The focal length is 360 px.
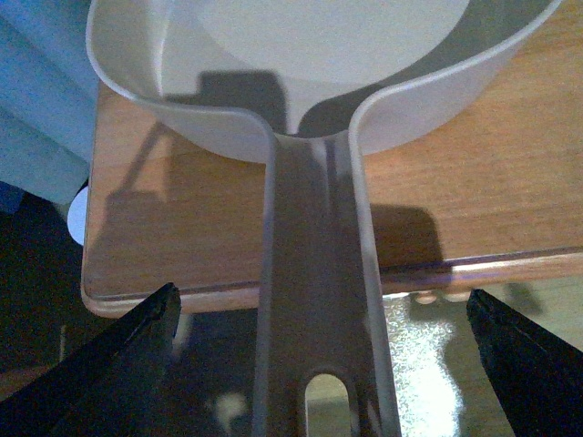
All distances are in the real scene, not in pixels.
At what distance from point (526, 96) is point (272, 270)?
0.158 metres

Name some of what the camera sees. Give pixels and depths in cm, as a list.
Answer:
- dustpan [219,127]: 13.8 cm

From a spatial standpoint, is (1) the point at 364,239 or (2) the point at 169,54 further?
(2) the point at 169,54

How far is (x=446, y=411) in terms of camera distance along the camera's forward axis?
0.578m

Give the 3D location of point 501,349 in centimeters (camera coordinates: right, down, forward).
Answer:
(5.1, 3.0, 8.7)

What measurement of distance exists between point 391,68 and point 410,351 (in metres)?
0.537

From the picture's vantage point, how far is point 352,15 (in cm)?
19.8

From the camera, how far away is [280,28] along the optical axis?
0.204 metres

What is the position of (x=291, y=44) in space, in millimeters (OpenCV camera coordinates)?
(1, -99, 200)

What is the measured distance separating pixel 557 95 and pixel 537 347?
146 millimetres

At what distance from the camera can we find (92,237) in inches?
7.51

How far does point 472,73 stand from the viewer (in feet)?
0.384

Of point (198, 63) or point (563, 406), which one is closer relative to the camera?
point (563, 406)

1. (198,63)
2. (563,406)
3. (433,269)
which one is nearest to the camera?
(563,406)

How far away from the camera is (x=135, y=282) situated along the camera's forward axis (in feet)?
0.588

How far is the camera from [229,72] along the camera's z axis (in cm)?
20.3

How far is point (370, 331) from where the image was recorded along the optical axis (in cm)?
7.9

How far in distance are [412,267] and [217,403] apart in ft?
1.961
